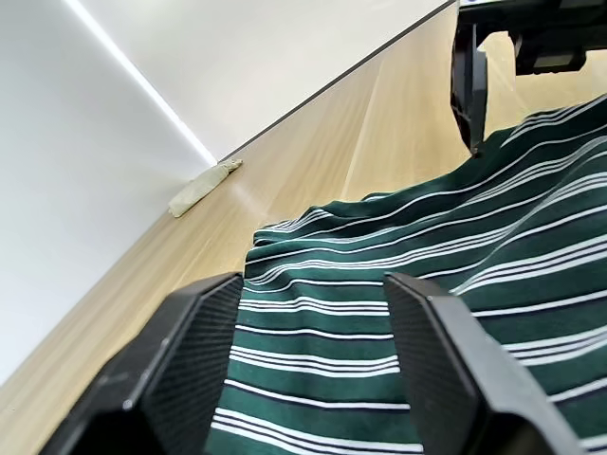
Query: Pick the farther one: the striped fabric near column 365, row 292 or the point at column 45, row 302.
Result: point at column 45, row 302
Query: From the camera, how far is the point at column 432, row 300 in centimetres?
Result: 7
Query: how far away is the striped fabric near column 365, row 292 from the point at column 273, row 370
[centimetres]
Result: 8
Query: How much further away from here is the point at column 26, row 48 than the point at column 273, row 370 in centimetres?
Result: 46
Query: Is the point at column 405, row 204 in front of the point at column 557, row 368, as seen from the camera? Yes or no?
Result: no
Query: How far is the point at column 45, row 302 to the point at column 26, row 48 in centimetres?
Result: 60
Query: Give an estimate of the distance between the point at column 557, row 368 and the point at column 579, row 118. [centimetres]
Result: 16
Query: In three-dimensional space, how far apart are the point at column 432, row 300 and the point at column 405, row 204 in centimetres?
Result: 17
